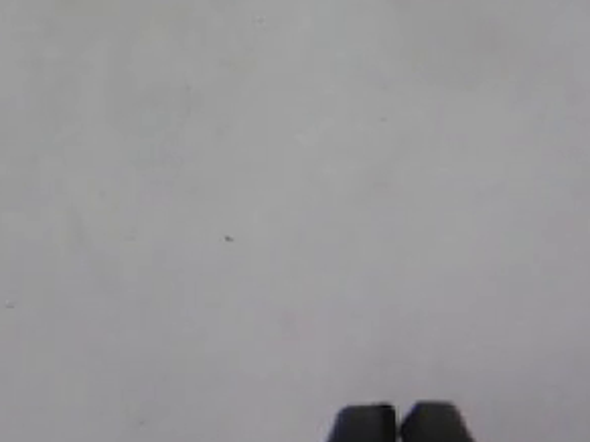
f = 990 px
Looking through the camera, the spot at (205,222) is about 295 mm away.
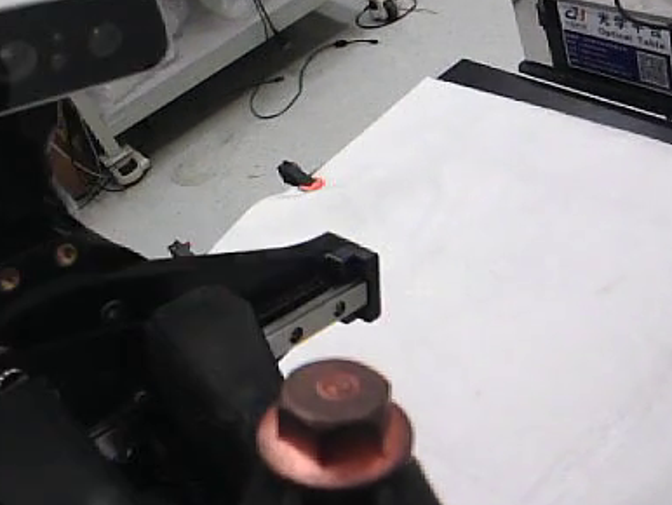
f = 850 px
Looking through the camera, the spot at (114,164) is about 1986 mm away.
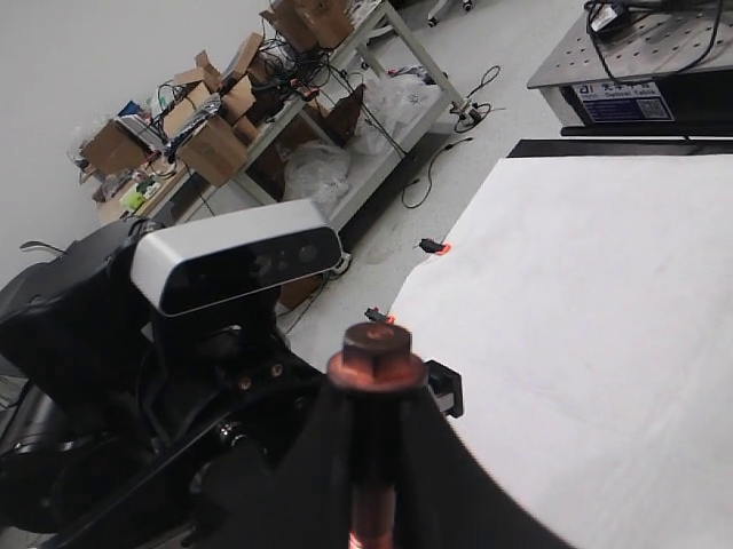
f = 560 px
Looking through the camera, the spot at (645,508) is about 379 mm away.
